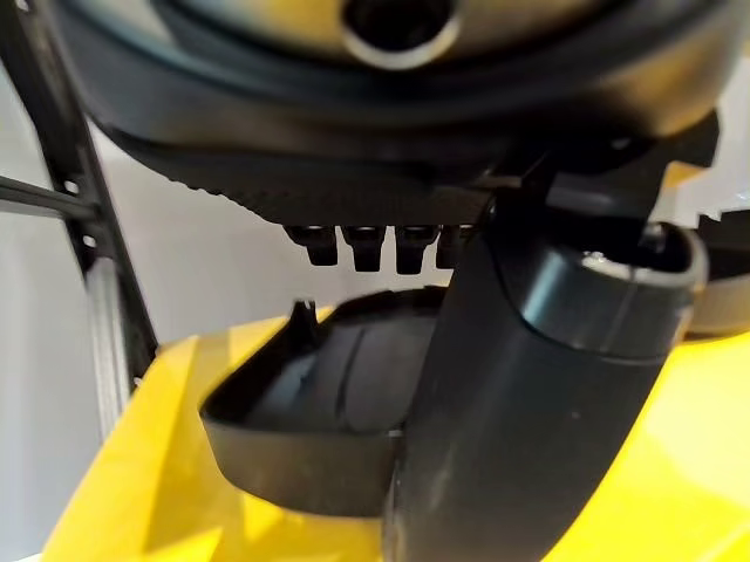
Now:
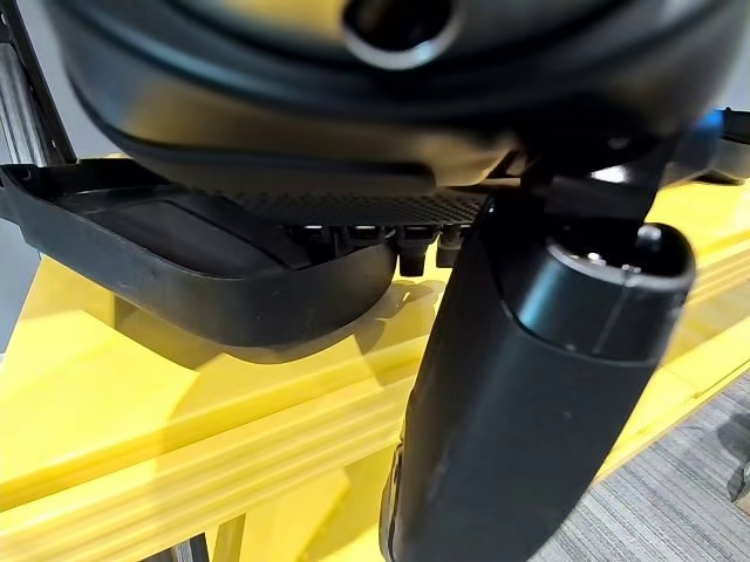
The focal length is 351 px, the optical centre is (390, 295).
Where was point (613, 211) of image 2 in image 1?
on the gripper
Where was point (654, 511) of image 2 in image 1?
out of view
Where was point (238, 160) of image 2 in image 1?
on the gripper
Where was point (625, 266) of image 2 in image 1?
on the gripper
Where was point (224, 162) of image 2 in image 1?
on the gripper
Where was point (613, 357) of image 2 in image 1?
on the gripper
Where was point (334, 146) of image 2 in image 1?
on the gripper
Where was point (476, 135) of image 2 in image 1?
on the gripper
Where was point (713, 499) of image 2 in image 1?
out of view
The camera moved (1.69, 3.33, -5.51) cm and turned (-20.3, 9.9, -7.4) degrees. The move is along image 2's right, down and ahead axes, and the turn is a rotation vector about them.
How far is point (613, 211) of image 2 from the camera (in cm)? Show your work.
Same point in image 1: it moves with the camera, so can't triangulate
Estimated depth ≈ 4.9 cm
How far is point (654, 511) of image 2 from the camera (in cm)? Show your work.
Same point in image 1: out of view, so can't triangulate
Estimated depth ≈ 64.3 cm
